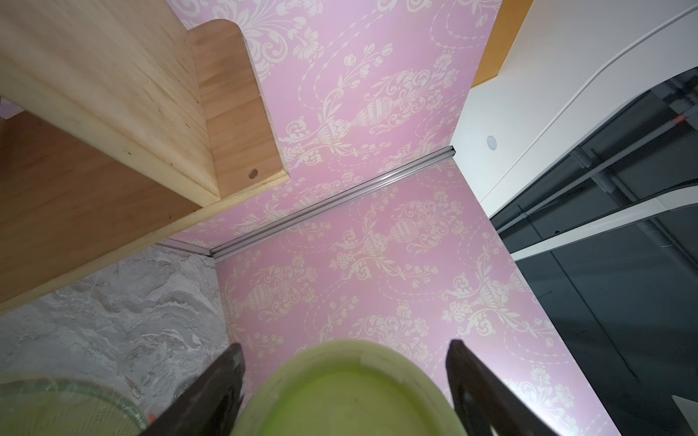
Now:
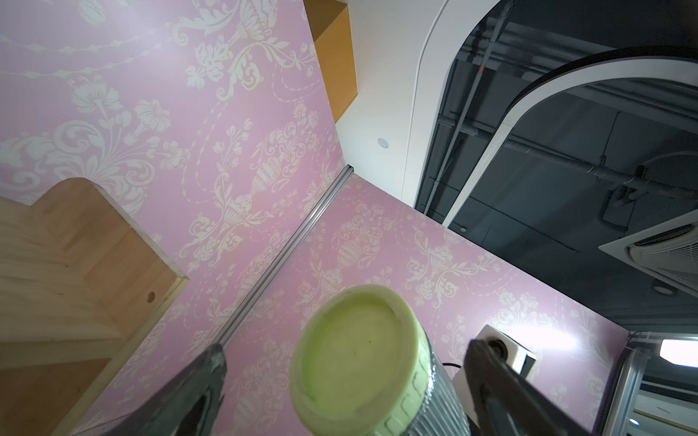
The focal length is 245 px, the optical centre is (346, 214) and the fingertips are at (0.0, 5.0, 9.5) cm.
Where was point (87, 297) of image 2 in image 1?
[204, 140]
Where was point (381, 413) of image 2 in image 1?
out of view
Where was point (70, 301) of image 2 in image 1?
[192, 136]
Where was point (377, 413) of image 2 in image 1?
out of view
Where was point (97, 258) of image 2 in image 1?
[222, 108]
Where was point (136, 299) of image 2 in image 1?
[240, 167]
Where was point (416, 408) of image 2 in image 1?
out of view
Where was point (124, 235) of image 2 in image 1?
[251, 100]
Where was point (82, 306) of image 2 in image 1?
[199, 147]
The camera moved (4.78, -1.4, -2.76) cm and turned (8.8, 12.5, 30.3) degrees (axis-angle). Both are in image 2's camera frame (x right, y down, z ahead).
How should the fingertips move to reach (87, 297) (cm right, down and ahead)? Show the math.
Same point in image 1: (204, 140)
Lens distortion: small, but non-square pixels can throw off triangulation
Depth ≈ 18.9 cm
Right of the camera ≈ -20.0 cm
Down from the camera ≈ 6.0 cm
From the fingertips = (right, down, depth) - fingertips = (-20.0, 6.0, 18.9) - (0.0, 5.0, 9.5) = (-20.0, 1.0, 9.4) cm
Between the fingers? no
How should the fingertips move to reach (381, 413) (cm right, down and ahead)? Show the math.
Same point in image 1: out of view, so can't triangulate
Depth ≈ 10.6 cm
Right of the camera ≈ 1.5 cm
Down from the camera ≈ 8.1 cm
From the fingertips = (right, down, depth) - fingertips = (1.5, 8.1, 10.6) - (0.0, 5.0, 9.5) = (1.5, 3.1, 1.1) cm
Between the fingers? no
